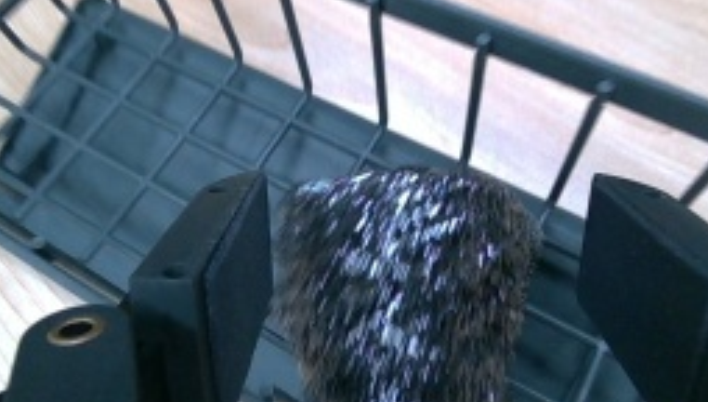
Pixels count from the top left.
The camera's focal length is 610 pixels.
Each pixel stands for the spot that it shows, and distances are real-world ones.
Query: How distant is point (606, 308) from point (503, 29)?
Result: Approx. 0.062 m
Query: Distance of point (199, 93) from the lens?
Result: Approx. 0.207 m
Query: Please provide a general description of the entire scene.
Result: A dark, fuzzy object with shiny silvery strands is positioned between the two black jaws of a gripper. Below and behind it is a dark wire basket, which rests on a light surface with a wood-grain appearance.
Query: Is point (503, 29) farther from the camera than the basket at (137, 115)? Write 1 for yes and 0 for no.
Result: 0
Query: Guess how far point (606, 308) is from the lens.
Result: Approx. 0.096 m
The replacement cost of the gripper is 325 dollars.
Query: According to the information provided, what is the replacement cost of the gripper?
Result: The replacement cost of the gripper is 325 dollars.
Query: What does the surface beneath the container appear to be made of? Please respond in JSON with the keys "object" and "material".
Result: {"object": "surface beneath the container", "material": "wood or a wood-look material"}
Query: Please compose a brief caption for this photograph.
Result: Fuzzy dark object between gripper jaws above a wire basket
